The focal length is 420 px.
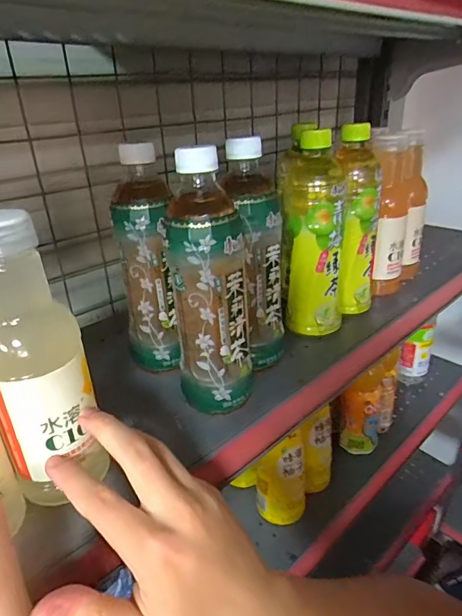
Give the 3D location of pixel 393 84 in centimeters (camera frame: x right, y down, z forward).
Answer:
(31.3, -42.9, 80.7)

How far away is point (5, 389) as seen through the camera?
0.254 meters

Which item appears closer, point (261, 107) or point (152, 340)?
point (152, 340)

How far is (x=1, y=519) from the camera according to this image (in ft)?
0.776

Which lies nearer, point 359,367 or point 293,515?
point 359,367

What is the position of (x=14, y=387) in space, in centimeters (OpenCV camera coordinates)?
(-13.2, 4.9, 25.7)

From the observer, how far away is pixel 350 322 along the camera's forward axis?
0.528 m

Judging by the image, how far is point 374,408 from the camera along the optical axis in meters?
0.638

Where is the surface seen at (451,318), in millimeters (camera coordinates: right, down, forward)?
(644, 31, 1223)

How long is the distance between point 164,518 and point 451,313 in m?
1.195

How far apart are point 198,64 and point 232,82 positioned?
6.2 centimetres

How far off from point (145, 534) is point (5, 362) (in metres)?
0.130

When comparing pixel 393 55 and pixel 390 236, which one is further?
pixel 393 55

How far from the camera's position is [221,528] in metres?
0.253

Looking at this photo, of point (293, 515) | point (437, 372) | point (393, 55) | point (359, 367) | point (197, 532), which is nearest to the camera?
point (197, 532)

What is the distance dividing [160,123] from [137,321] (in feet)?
0.901

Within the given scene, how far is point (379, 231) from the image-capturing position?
1.745 ft

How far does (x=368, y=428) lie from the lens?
25.58 inches

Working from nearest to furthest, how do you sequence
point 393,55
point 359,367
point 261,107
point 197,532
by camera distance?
point 197,532 < point 359,367 < point 261,107 < point 393,55

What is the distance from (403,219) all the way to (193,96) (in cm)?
31.5

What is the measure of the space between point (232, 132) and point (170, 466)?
498 mm

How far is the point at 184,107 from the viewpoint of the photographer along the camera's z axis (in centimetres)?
54.6

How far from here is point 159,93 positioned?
0.521 metres
